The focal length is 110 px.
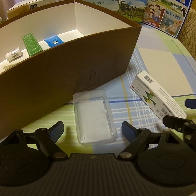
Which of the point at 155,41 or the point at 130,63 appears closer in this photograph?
the point at 130,63

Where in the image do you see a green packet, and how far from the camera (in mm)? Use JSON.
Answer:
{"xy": [31, 44], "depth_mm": 197}

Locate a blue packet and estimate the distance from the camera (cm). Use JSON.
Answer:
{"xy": [53, 41], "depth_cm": 28.2}

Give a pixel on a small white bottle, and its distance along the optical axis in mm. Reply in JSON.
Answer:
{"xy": [13, 54], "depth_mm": 233}

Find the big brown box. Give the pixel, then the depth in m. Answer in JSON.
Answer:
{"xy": [59, 81], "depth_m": 0.142}

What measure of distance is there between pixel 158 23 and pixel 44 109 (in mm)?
566

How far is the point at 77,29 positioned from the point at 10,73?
1.052 ft

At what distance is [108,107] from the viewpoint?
204 millimetres

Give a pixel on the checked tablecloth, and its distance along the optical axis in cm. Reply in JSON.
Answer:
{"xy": [156, 63], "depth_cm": 27.8}

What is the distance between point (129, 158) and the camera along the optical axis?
5.8 centimetres

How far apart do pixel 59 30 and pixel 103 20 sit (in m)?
0.171

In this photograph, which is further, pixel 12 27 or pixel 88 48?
pixel 12 27

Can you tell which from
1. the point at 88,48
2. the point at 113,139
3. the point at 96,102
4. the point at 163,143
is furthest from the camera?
the point at 96,102

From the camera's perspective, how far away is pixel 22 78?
9.8cm

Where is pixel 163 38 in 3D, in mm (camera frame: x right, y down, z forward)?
(280, -248, 368)

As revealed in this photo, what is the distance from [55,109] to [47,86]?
0.238 feet

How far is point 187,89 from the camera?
9.49 inches

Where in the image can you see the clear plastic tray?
(94, 116)

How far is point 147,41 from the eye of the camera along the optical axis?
0.334 meters

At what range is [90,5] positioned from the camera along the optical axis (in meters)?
0.206

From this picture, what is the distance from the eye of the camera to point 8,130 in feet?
0.475

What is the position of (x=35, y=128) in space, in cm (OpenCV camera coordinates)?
(-11.0, 5.6, 17.2)

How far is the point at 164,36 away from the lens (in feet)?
1.254
